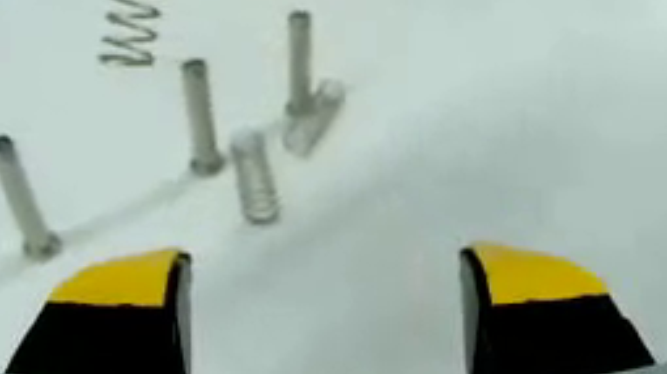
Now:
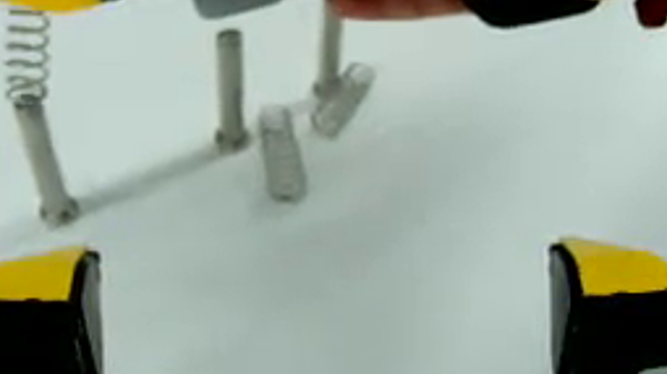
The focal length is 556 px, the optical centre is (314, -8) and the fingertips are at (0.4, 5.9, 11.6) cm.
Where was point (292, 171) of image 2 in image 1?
[266, 194]
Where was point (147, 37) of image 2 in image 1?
[110, 80]
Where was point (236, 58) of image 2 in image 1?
[204, 88]
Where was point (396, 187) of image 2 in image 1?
[372, 201]
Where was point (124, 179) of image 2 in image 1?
[103, 211]
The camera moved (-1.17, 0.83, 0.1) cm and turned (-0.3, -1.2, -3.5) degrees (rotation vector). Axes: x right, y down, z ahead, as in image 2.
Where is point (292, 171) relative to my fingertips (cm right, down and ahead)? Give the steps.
In image 1: (266, 194)
Lens distortion: too large to triangulate
Depth by eye ≈ 22.9 cm
Right of the camera ≈ -0.9 cm
Down from the camera ≈ 7.7 cm
Offset = (right, down, depth) - fingertips = (-0.9, 7.7, 22.9) - (0.4, 5.9, 11.6) = (-1.3, 1.8, 11.3) cm
Between the fingers? no
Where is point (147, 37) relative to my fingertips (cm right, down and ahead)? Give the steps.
In image 1: (110, 80)
Lens distortion: too large to triangulate
Depth by eye ≈ 34.1 cm
Right of the camera ≈ -10.6 cm
Down from the camera ≈ 2.9 cm
Offset = (right, down, depth) - fingertips = (-10.6, 2.9, 34.1) - (0.4, 5.9, 11.6) = (-11.0, -3.0, 22.5) cm
Between the fingers? no
